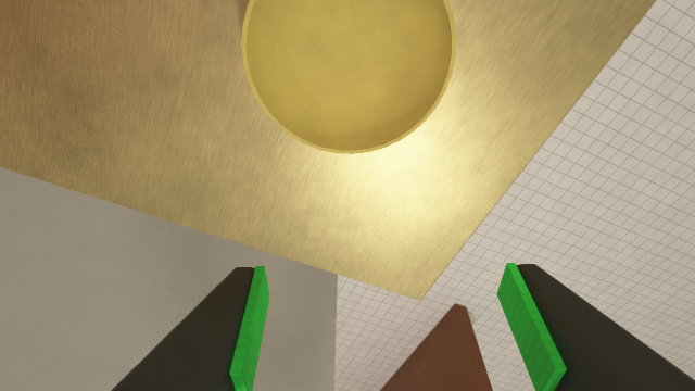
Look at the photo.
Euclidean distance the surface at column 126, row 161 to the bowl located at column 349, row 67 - 22 centimeters
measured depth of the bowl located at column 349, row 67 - 30 centimeters
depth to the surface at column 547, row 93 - 32 centimeters
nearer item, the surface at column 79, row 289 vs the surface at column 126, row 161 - The surface at column 126, row 161
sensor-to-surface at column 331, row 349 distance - 70 centimeters
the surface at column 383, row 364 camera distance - 158 centimeters
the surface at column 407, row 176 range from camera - 36 centimeters
